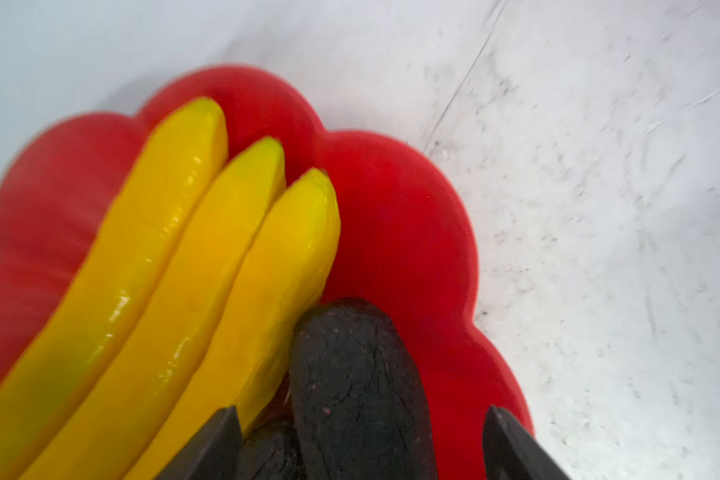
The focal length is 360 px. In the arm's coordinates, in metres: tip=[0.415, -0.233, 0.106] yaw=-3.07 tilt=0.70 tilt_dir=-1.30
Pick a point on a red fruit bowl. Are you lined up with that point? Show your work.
Red fruit bowl: at (403, 223)
Where the gripper would land if lowered vertically: (374, 407)
Error right in the picture ≈ 0.011 m
Error up in the picture ≈ 0.062 m
Picture right, in the arm's axes = (cos(yaw), sin(yaw)) = (cos(-3.07), sin(-3.07)) = (-0.997, -0.072)
Picture up, in the arm's axes = (-sin(yaw), cos(yaw)) = (0.072, -0.997)
Move = error right * picture right + error up * picture up = 0.011 * (-0.997, -0.072) + 0.062 * (0.072, -0.997) = (-0.007, -0.063) m
New position = tip + move = (0.415, -0.233) + (-0.007, -0.063) = (0.408, -0.296) m
Length of the move = sqrt((-0.007)^2 + (-0.063)^2) = 0.063 m
Lined up (within 0.02 m)? 0.063 >= 0.02, so no
